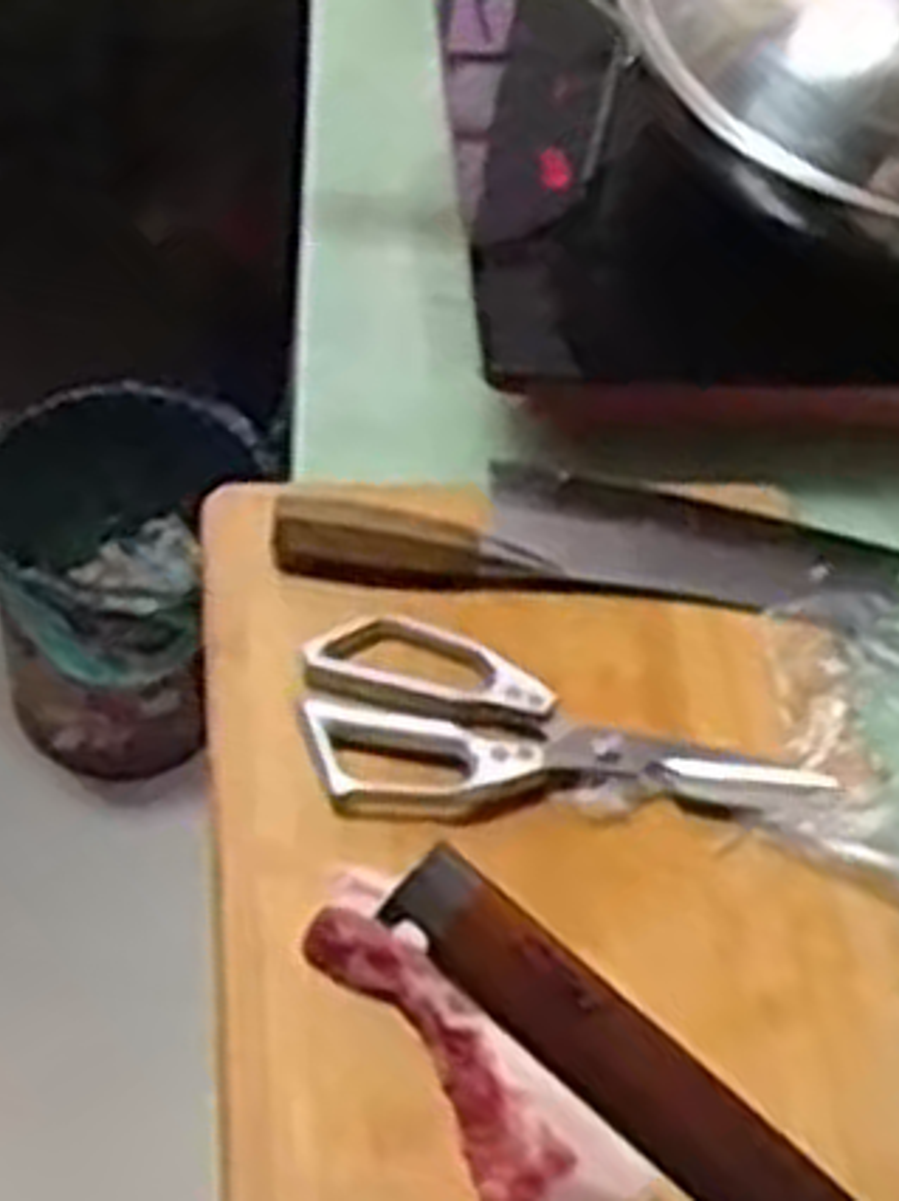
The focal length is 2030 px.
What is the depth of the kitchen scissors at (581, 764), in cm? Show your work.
Edges: (306, 742), (872, 808)
Physical span across the line of sight ~ 24.1 cm
Span in pixels = sqrt((872 - 306)**2 + (808 - 742)**2) = 570 px
Depth = focal length * physical span / span in pixels = 2030 * 24.1 / 570 = 85.8 cm
